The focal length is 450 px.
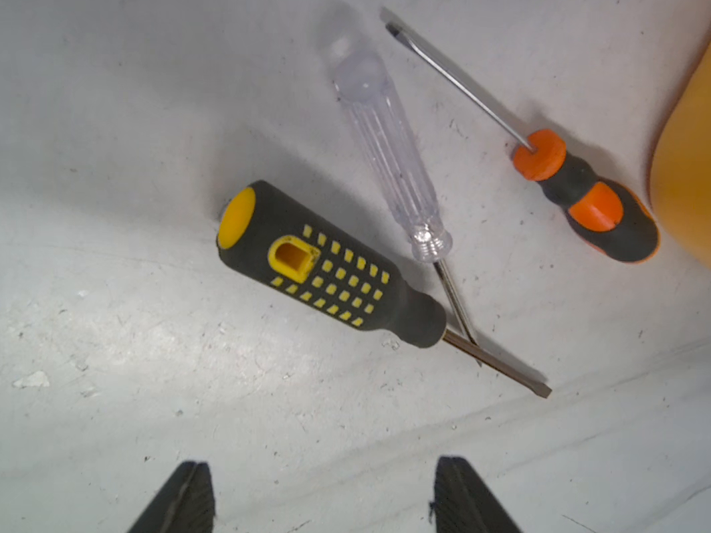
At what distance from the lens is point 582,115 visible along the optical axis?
192mm

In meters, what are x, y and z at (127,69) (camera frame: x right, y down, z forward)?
(-0.061, -0.050, 0.112)

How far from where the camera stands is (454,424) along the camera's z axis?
0.758 ft

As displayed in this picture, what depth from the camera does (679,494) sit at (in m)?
0.382

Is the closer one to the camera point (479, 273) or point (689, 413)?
point (479, 273)

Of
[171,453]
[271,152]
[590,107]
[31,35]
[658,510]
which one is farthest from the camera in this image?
[658,510]

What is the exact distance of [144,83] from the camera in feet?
0.376

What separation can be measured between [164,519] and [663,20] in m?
0.239

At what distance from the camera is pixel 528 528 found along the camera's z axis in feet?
0.987

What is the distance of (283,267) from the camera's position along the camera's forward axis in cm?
12.6

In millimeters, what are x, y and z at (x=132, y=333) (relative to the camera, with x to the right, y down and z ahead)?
(-72, 20, 141)

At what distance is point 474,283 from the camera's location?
201mm

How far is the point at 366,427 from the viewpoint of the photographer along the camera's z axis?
0.206 meters

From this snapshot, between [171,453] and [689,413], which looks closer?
[171,453]

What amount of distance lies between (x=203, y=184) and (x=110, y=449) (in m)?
0.093

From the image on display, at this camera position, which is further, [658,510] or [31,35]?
[658,510]

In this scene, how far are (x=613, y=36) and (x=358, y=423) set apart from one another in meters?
0.181

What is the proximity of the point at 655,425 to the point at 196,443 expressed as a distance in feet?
0.973

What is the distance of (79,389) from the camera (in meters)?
0.140

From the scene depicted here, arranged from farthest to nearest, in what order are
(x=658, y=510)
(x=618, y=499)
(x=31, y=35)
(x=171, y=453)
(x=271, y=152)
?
(x=658, y=510)
(x=618, y=499)
(x=171, y=453)
(x=271, y=152)
(x=31, y=35)

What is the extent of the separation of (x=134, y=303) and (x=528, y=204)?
158 millimetres

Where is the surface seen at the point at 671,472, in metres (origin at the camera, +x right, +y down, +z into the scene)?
(0.222, 0.135, 0.362)

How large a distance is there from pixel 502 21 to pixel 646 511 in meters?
0.358
